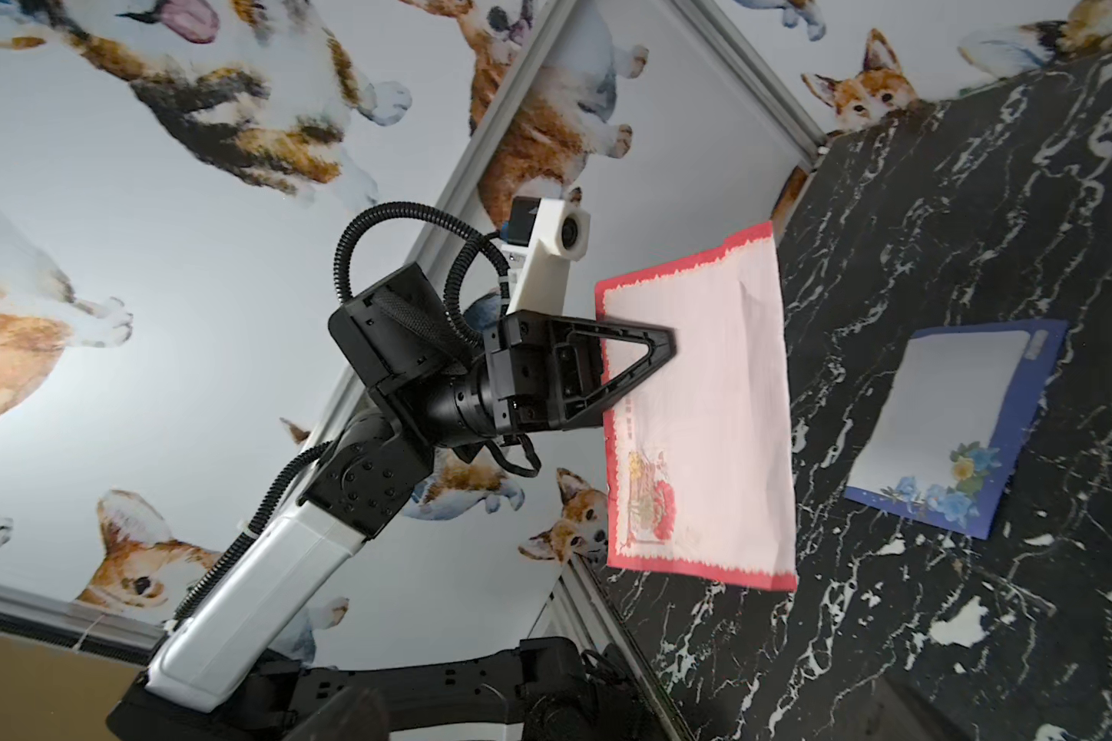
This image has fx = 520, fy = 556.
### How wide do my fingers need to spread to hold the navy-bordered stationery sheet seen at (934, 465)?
roughly 11.7 centimetres

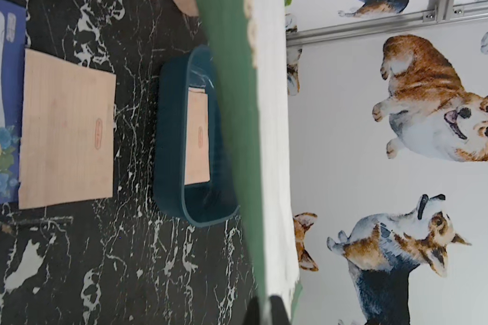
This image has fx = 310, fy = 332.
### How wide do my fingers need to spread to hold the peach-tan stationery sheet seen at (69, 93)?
roughly 9.3 centimetres

